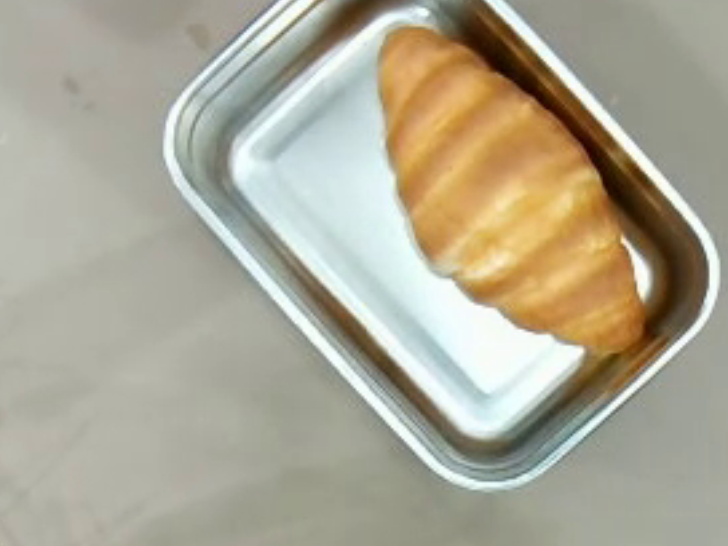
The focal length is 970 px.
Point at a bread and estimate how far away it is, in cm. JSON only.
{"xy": [509, 207], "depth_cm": 33.5}
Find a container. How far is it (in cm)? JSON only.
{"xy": [277, 135], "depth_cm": 37.7}
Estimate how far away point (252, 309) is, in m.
0.384
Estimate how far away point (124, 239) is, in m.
0.382
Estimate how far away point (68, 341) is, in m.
0.386
